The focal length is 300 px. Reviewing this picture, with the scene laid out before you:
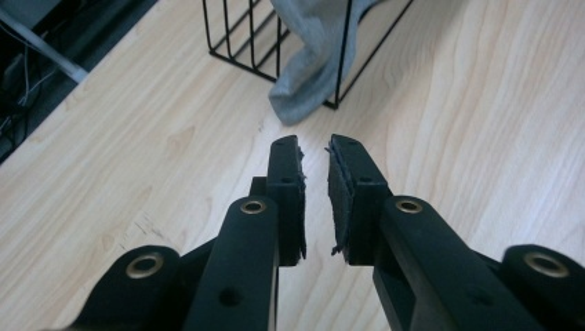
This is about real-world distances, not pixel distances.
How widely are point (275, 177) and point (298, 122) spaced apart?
17.9 centimetres

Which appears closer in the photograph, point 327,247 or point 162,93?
point 327,247

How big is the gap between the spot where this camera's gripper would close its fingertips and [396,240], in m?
0.05

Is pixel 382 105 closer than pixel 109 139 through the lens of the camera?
Yes

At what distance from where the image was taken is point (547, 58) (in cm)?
23.0

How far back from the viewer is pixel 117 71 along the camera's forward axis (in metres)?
0.35

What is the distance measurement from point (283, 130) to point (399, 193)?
0.357 ft

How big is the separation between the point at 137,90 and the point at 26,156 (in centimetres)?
14.2

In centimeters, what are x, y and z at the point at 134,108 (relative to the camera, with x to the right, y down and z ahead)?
(-16.8, -6.1, 31.6)

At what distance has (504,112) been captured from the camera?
0.22 m

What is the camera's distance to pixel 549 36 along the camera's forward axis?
23.7cm

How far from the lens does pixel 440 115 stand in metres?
0.23

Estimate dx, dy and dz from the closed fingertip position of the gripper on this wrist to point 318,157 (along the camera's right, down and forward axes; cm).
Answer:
(1.1, -0.8, 13.0)

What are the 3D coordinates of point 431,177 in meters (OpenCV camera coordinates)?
(0.099, 0.008, 0.214)

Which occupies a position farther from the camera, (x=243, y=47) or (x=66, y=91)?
(x=66, y=91)

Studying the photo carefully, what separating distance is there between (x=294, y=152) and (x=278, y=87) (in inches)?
5.71

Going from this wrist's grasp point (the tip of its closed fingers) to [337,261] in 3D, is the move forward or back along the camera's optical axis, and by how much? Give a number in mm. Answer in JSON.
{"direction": "forward", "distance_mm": 94}

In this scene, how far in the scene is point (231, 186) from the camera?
0.818ft

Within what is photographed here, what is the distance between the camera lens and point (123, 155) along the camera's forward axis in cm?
29.2

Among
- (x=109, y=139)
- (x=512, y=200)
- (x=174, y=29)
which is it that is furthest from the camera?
(x=174, y=29)

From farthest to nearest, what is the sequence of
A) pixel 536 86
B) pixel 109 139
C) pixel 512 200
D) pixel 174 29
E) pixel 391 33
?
pixel 174 29 > pixel 109 139 > pixel 391 33 > pixel 536 86 > pixel 512 200

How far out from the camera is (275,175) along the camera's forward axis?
0.285 ft

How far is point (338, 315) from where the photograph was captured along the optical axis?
0.630ft

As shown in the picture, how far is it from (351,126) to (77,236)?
0.26 metres

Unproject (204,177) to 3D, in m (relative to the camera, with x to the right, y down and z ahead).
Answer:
(-0.076, 0.010, 0.260)

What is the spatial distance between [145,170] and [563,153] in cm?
32.9

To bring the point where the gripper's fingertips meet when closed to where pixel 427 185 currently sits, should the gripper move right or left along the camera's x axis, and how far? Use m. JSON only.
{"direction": "right", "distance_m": 0.086}
